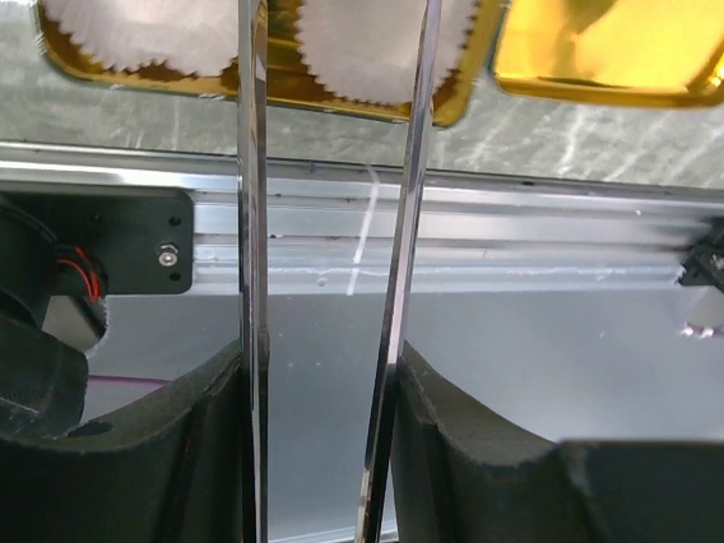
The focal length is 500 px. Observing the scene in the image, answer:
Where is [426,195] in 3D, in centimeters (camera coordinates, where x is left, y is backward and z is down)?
(-4.1, -32.0, -4.8)

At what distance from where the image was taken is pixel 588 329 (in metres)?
0.468

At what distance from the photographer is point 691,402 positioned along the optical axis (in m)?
0.646

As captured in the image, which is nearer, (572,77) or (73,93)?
(73,93)

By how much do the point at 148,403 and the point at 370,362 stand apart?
334mm

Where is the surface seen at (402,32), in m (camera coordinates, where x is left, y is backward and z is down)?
(-0.018, -0.227, -0.108)

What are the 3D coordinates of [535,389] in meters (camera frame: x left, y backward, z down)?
(-0.179, -0.515, 0.121)

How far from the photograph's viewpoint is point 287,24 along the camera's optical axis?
0.674ft

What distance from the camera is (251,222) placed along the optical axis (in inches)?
4.11

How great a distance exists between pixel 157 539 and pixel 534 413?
0.546 m

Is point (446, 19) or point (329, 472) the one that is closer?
point (446, 19)

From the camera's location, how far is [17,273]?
21.8 cm

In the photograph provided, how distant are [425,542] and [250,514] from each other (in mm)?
59

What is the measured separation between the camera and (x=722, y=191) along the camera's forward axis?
1.295 feet

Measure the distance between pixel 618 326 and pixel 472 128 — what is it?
29.2 centimetres

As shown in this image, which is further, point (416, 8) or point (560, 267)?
point (560, 267)

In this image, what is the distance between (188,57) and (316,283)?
0.173 metres

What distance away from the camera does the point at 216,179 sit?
273mm

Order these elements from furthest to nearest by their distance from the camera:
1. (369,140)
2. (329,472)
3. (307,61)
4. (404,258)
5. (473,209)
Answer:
(329,472)
(473,209)
(369,140)
(307,61)
(404,258)

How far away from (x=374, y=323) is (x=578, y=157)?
0.600 ft

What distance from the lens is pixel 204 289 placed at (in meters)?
0.319

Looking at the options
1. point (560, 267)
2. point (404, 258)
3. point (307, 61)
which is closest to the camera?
point (404, 258)

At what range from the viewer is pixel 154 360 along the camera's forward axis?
34.7 cm
